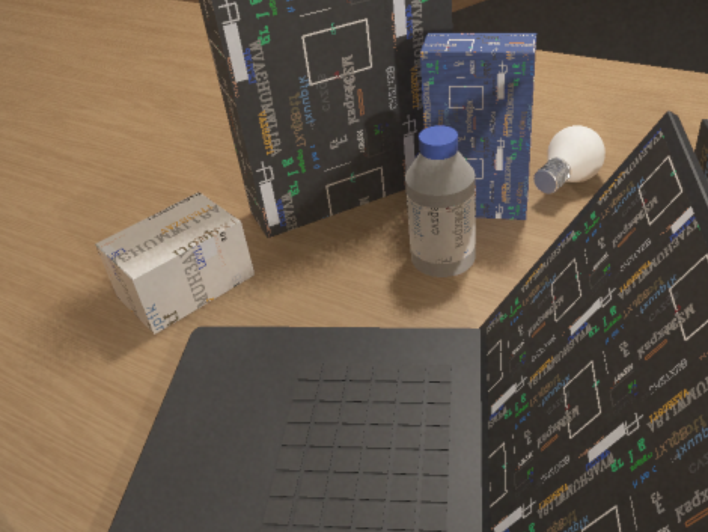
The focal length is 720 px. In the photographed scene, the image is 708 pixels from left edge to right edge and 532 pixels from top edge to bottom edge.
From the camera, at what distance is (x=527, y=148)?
2.013 ft

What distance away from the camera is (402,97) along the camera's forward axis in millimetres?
659

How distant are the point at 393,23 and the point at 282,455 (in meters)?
0.367

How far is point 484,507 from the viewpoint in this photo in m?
0.430

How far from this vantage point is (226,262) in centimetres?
61.6

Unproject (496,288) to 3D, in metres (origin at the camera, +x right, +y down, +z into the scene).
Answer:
(0.119, 0.019, 0.596)

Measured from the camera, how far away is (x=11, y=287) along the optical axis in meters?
0.670

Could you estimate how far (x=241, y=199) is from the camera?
74.0 centimetres

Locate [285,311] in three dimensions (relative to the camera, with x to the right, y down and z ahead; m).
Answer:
(-0.057, 0.037, 0.604)

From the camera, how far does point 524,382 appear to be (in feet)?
1.457

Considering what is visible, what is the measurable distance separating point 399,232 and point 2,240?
393mm

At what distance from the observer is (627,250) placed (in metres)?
0.394

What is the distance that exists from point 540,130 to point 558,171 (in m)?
0.145

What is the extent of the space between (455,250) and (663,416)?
11.85 inches

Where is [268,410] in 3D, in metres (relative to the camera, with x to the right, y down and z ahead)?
(-0.059, 0.101, 0.509)

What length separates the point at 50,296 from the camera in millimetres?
653
